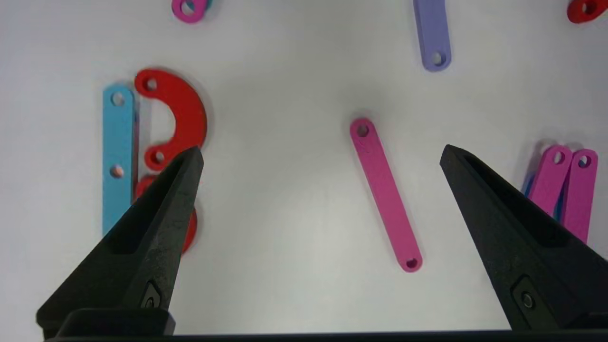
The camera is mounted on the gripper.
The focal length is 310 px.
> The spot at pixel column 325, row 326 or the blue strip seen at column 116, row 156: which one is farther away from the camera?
The spot at pixel column 325, row 326.
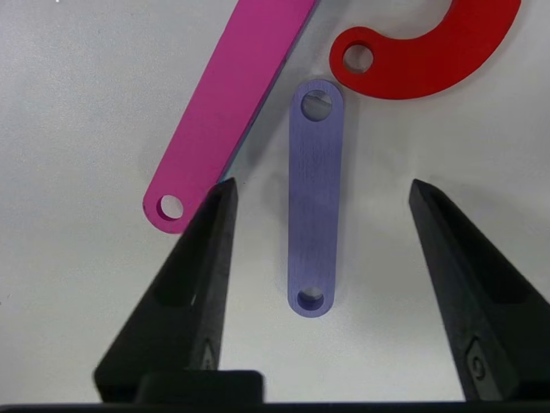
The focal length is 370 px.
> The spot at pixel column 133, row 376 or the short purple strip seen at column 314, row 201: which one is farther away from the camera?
The short purple strip seen at column 314, row 201.
